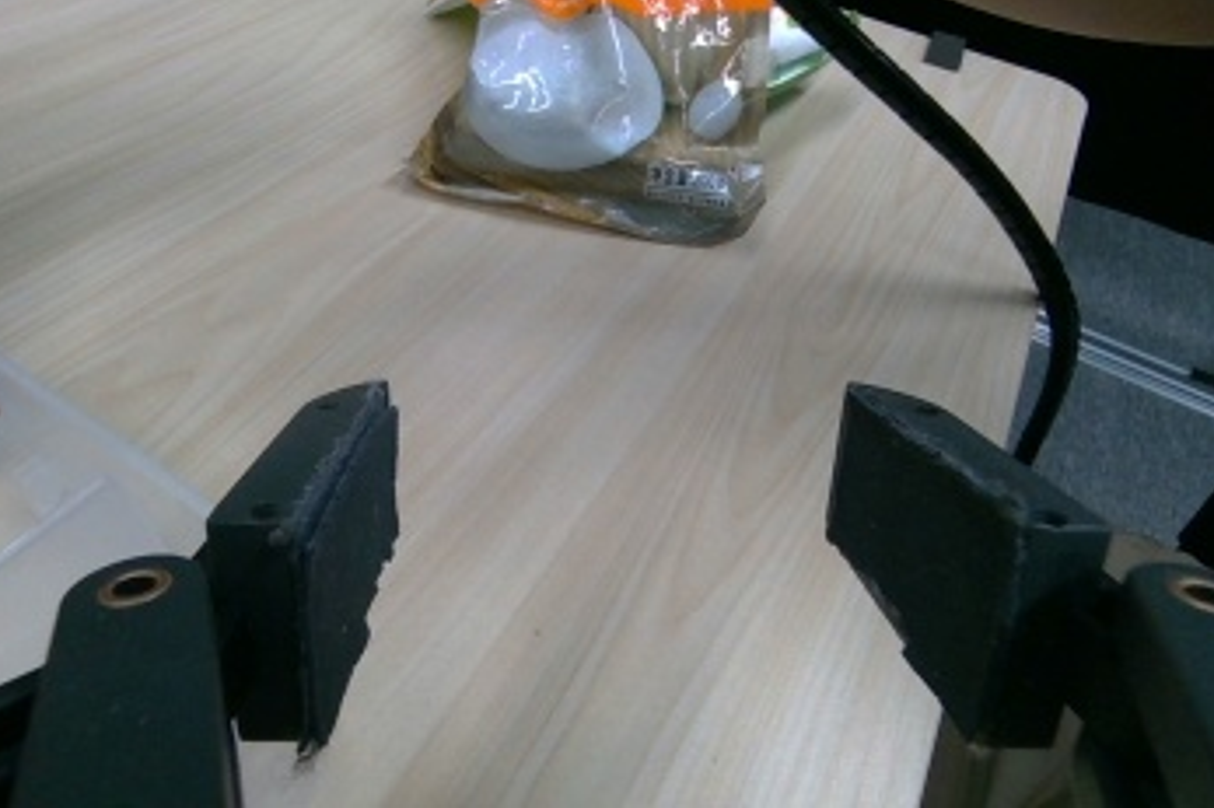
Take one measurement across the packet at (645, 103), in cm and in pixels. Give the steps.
Actual size ≈ 12.6 cm
Edges: (455, 97), (763, 108)
Size in the image = √((763 − 455)² + (108 − 97)²) = 308 px
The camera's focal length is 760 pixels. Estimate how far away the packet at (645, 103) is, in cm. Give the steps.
Depth = focal length × actual size / size in the image = 760 × 12.6 / 308 = 31.1 cm
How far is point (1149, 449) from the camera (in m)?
1.124
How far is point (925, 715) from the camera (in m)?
0.192
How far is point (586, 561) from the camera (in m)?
0.213
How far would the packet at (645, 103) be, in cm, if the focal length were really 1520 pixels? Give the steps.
Depth = focal length × actual size / size in the image = 1520 × 12.6 / 308 = 62.2 cm
